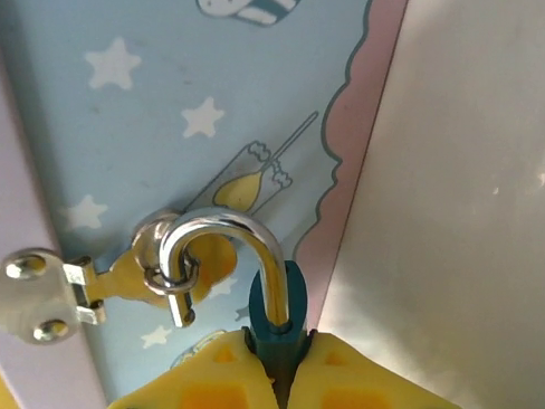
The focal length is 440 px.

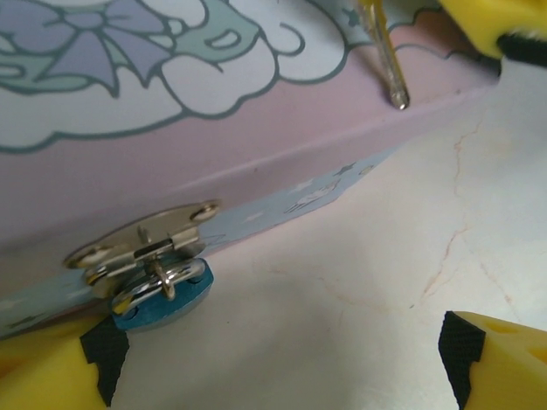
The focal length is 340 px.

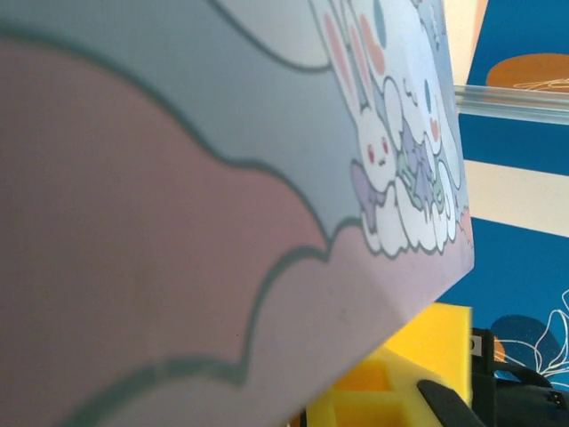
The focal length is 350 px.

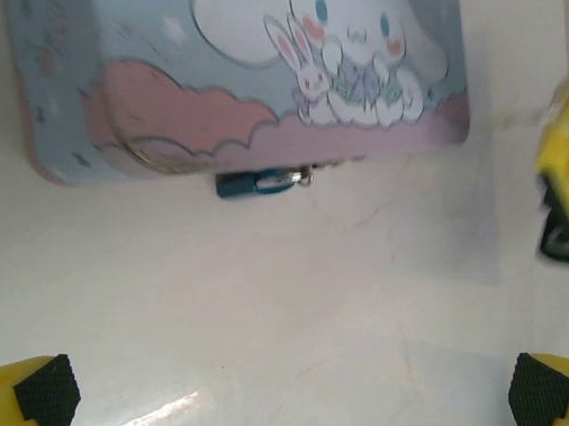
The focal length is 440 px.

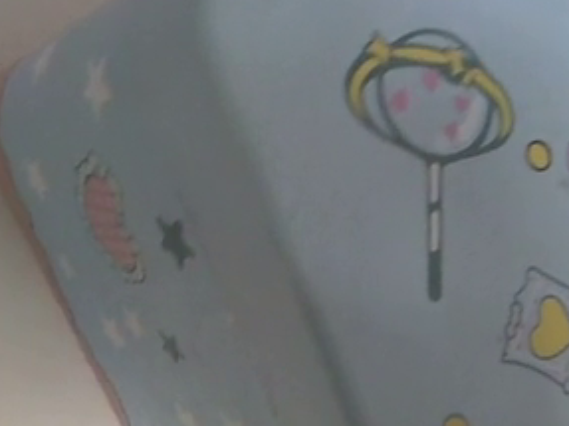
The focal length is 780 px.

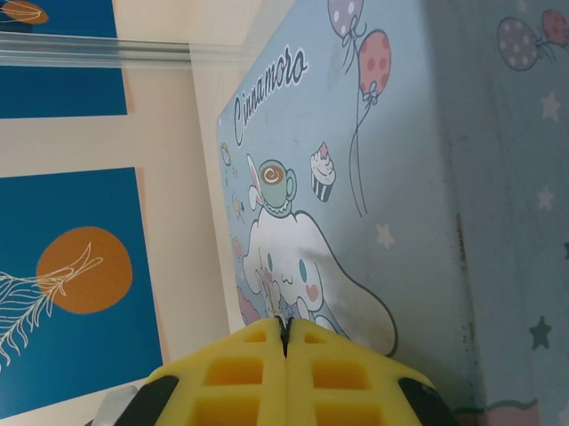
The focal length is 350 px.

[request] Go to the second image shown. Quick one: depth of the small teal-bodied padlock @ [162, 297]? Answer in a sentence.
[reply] The z-distance from the camera to the small teal-bodied padlock @ [162, 297] is 8.5 cm.
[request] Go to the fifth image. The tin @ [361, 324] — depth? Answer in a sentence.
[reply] Seen from the camera, the tin @ [361, 324] lies at a depth of 7.2 cm.
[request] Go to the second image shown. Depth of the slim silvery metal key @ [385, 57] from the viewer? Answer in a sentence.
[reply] In camera coordinates, the slim silvery metal key @ [385, 57] has a depth of 6.3 cm.
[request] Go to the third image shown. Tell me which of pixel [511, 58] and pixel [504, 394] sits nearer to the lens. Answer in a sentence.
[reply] Between pixel [504, 394] and pixel [511, 58], the nearer to the camera turns out to be pixel [504, 394].
